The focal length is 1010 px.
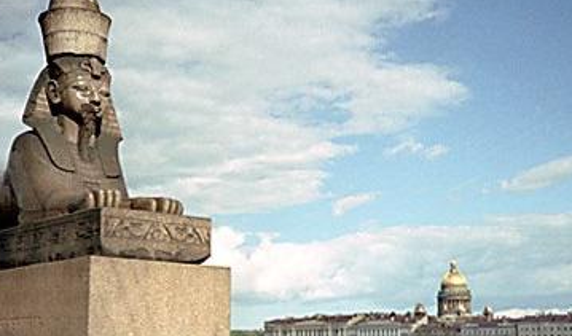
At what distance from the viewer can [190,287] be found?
17.3 feet

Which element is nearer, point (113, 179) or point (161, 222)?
point (161, 222)

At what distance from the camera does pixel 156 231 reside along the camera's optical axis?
17.3 feet

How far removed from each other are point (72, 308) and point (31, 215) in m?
1.19

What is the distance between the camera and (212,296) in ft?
17.7

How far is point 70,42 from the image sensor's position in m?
6.14

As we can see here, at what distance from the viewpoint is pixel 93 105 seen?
20.3 feet

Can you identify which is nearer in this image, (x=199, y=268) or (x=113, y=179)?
(x=199, y=268)

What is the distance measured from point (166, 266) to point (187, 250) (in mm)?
207

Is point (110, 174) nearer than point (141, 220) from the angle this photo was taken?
No

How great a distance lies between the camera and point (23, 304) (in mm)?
5474

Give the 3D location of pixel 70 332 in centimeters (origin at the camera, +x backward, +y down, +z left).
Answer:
(-499, 81, 105)

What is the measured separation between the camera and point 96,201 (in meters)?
5.43

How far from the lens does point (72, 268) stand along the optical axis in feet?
16.6

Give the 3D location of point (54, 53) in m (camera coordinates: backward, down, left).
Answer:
(-6.19, -0.69, 1.39)

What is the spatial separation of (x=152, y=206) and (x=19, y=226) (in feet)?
3.03

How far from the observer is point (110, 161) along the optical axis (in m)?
6.32

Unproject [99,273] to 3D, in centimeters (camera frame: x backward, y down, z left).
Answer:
(-494, 51, 90)

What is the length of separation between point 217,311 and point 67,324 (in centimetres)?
80

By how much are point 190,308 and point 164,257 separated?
0.98 feet

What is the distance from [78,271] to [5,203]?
5.32 feet
